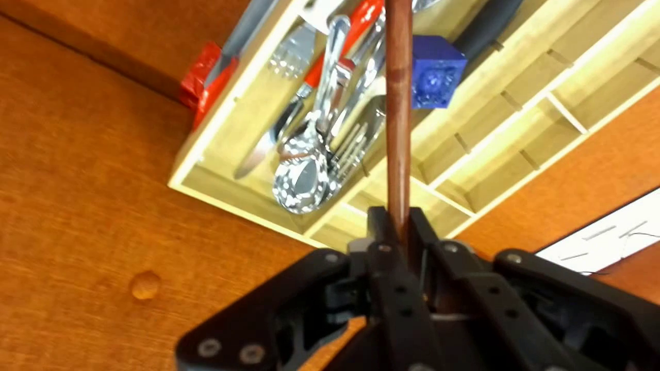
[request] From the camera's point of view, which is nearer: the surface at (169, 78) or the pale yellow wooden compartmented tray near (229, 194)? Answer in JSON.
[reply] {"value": "pale yellow wooden compartmented tray near (229, 194)"}
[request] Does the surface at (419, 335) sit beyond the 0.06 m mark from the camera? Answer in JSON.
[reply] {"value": true}
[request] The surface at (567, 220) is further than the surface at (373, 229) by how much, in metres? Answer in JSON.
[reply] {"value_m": 0.583}
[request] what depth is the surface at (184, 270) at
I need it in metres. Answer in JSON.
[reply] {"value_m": 0.342}
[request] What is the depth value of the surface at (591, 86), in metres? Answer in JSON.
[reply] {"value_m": 0.373}
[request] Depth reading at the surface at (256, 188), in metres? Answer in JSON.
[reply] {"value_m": 0.401}
